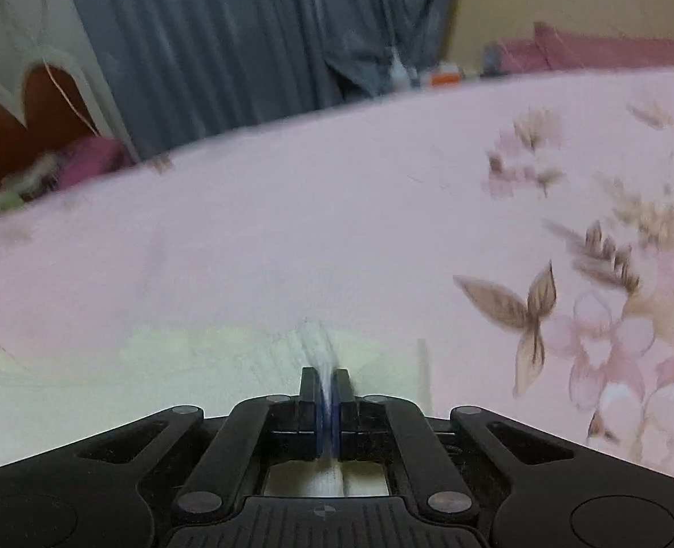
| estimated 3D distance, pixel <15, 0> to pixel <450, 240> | 180 cm |
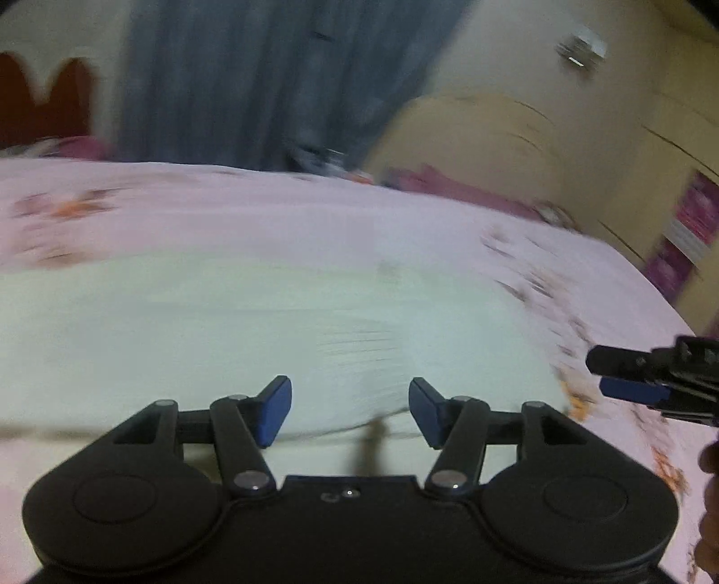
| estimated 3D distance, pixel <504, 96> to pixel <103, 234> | 182 cm |
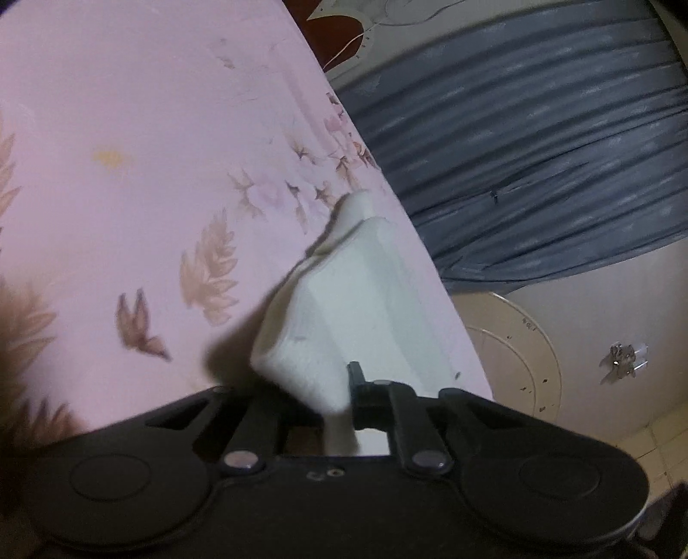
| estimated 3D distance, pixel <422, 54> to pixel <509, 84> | 43 cm |
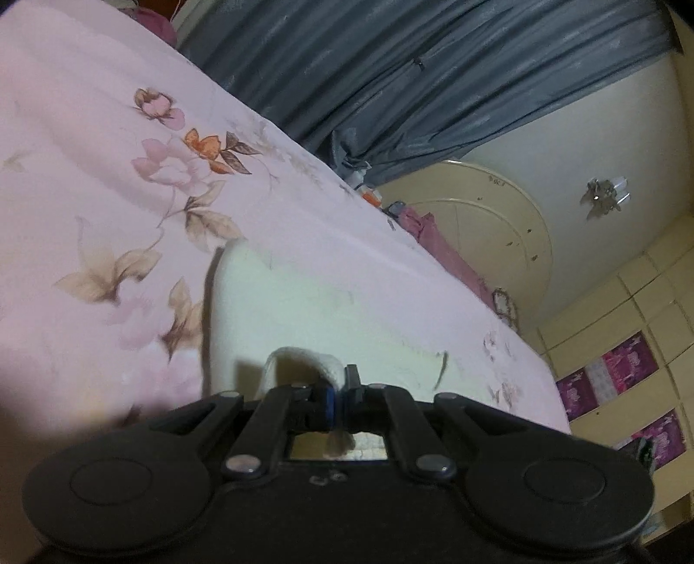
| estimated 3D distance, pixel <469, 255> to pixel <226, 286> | 191 cm |
